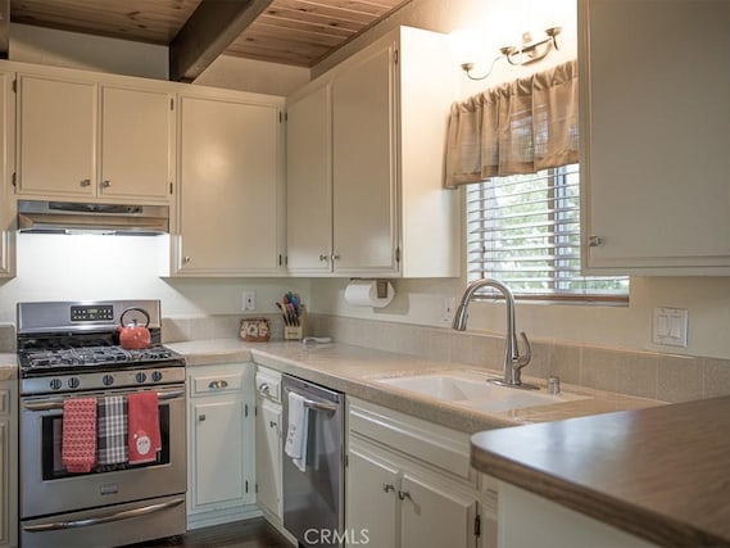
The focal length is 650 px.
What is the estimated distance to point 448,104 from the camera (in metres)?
2.73

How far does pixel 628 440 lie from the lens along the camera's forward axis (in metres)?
1.15

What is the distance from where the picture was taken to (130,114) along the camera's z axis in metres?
3.27

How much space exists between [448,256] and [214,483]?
1.61 meters

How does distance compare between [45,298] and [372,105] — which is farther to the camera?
[45,298]

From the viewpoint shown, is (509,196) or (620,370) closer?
(620,370)

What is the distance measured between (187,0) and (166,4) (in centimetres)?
12

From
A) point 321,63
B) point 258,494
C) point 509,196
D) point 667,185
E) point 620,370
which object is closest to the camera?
point 667,185

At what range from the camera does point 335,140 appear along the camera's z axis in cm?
313

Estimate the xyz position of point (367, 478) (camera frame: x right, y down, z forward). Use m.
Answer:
(0.01, 0.71, 2.25)

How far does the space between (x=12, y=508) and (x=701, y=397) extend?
2.68 metres

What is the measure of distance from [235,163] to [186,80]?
520 millimetres

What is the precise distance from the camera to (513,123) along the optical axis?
93.1 inches

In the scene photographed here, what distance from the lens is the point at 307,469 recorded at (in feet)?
8.78

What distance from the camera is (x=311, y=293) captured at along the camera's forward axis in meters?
4.09

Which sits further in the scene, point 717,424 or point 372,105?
point 372,105

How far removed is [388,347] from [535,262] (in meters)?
1.02

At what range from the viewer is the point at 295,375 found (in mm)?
2779

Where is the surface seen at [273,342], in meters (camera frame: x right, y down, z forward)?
(-0.52, 0.39, 3.69)

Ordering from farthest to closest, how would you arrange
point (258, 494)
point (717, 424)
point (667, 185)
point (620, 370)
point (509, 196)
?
point (258, 494) > point (509, 196) > point (620, 370) > point (667, 185) > point (717, 424)

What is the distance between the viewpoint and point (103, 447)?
279 cm

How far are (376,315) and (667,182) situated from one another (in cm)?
192

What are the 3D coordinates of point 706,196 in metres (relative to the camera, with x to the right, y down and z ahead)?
(0.78, -0.18, 1.50)
